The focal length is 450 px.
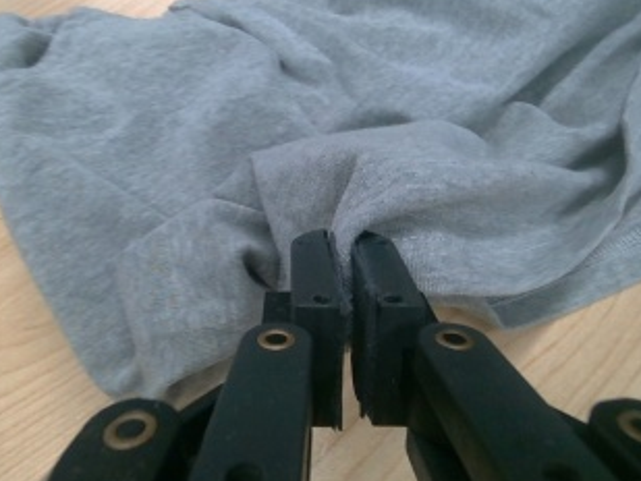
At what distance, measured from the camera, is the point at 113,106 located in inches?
7.02

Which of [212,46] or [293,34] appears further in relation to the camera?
[293,34]

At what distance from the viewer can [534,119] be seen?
0.659ft

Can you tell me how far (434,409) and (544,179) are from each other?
0.127 meters

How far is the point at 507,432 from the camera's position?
55mm

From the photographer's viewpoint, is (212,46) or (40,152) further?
(212,46)

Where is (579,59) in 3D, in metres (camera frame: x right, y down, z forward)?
(0.119, -0.084, 0.214)

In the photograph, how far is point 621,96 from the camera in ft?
0.662

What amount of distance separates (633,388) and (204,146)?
18.0 cm

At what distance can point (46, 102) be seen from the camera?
16.9 centimetres

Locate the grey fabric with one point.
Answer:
(372, 119)

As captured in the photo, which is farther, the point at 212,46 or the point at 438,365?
the point at 212,46

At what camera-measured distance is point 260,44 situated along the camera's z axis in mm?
206

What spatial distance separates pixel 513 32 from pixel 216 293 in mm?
180

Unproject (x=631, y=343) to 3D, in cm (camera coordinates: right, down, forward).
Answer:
(11.3, 3.7, 16.9)

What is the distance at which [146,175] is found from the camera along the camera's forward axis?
0.173 metres

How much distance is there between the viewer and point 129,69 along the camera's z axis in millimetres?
184

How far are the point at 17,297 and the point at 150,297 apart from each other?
0.079 metres
